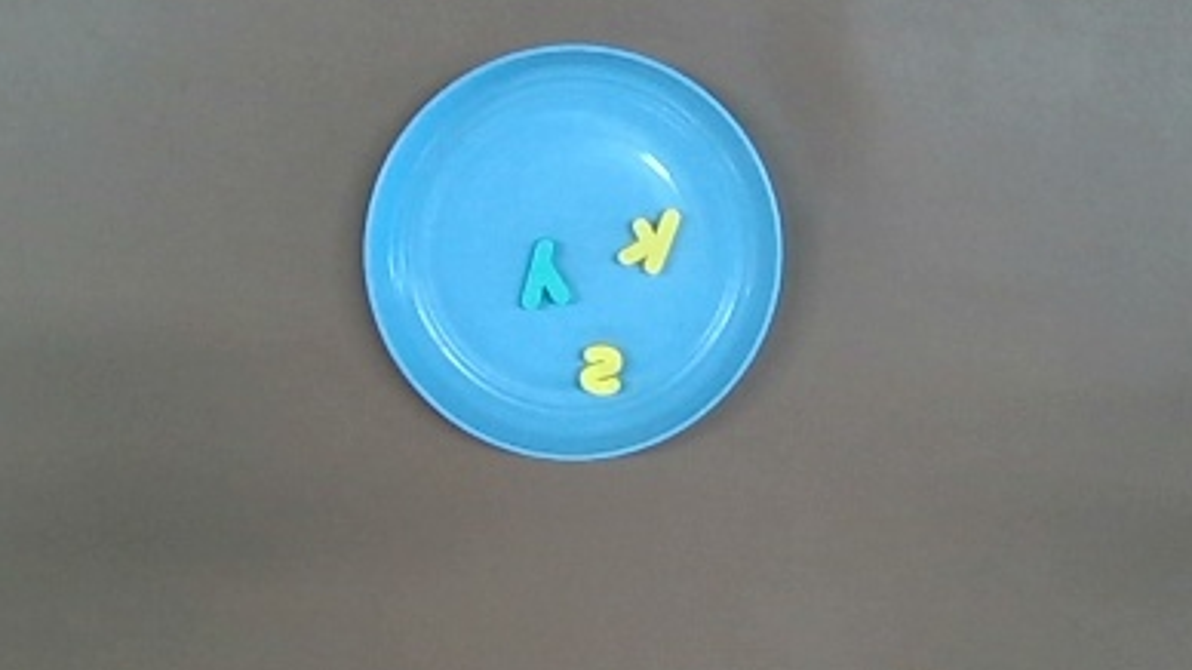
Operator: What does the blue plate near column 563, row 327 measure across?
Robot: 19.7 centimeters
